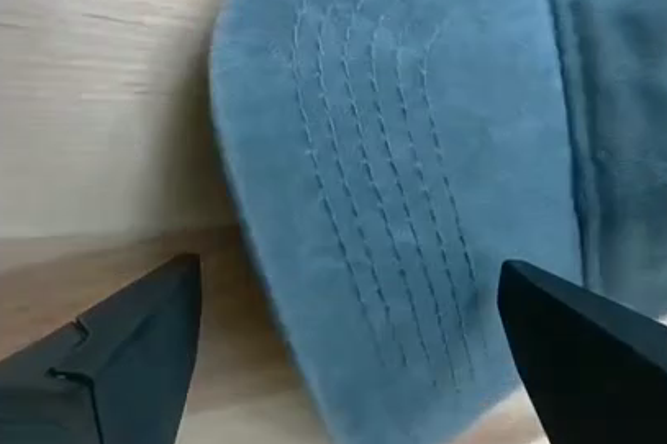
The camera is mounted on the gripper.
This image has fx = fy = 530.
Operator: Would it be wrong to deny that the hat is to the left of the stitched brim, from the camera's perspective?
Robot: no
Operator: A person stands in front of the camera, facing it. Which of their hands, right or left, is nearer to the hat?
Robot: left
